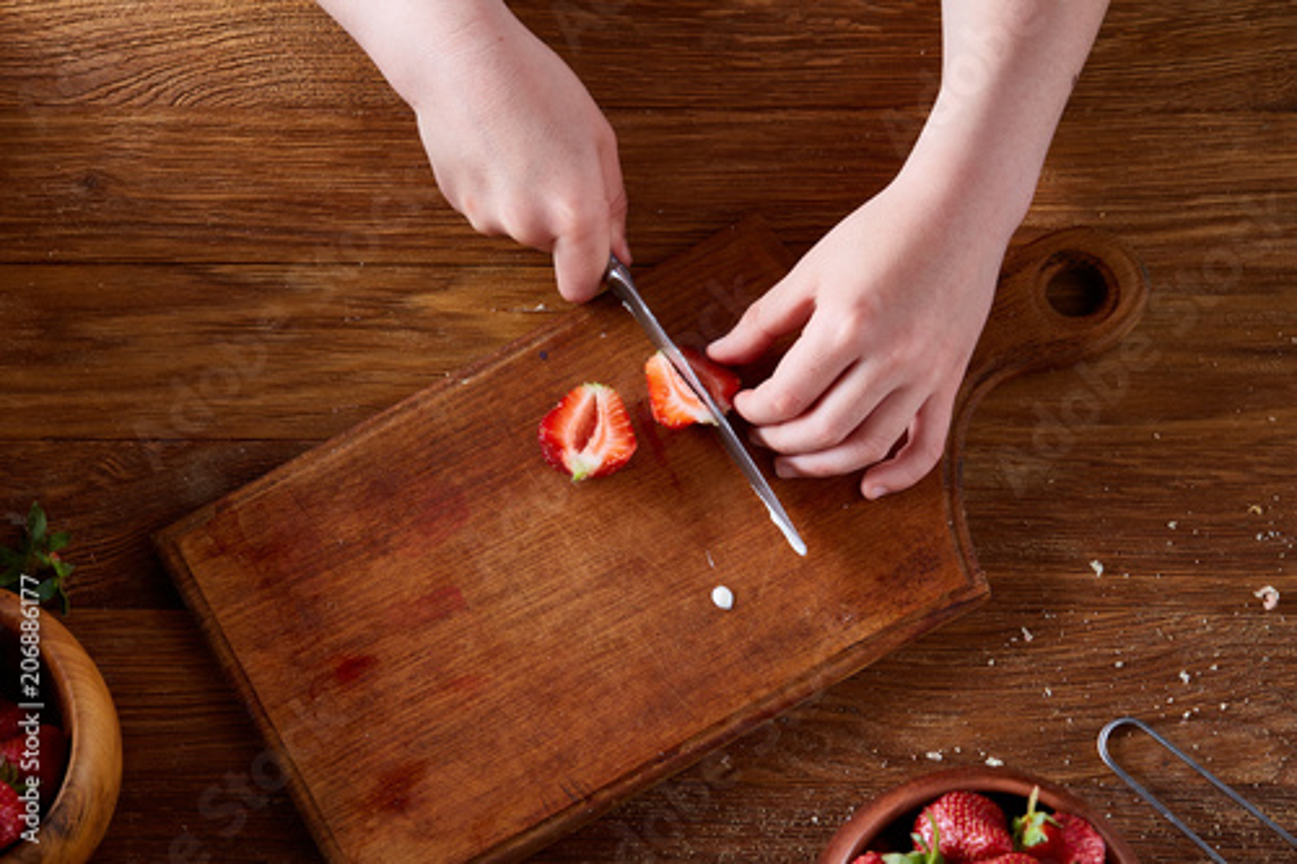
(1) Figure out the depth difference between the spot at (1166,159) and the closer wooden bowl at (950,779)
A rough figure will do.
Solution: roughly 4 in
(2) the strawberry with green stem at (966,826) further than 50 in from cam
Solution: no
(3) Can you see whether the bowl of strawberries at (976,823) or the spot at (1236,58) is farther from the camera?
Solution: the spot at (1236,58)
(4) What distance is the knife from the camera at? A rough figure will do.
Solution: roughly 27 in
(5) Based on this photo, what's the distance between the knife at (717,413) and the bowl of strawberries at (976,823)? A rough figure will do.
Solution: roughly 7 in
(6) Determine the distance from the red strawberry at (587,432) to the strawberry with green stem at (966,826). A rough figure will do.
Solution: roughly 8 in
